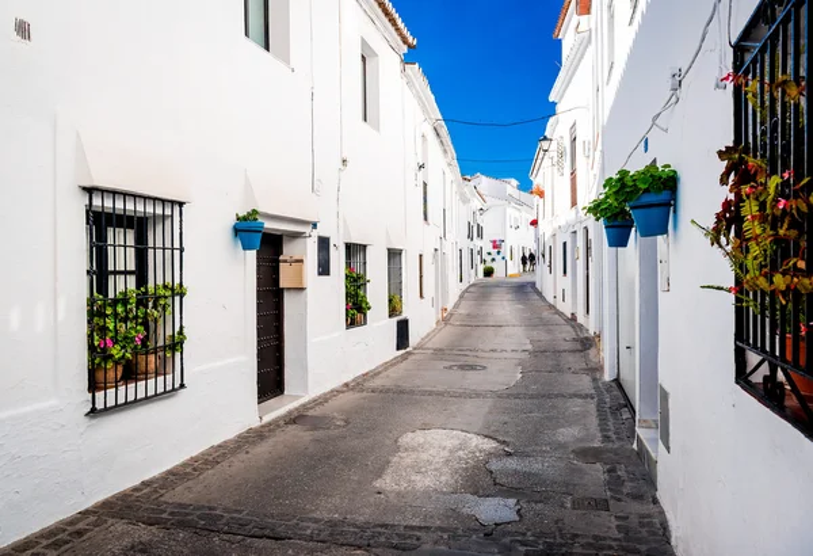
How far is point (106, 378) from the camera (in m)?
5.08
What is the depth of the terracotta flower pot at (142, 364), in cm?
559.0
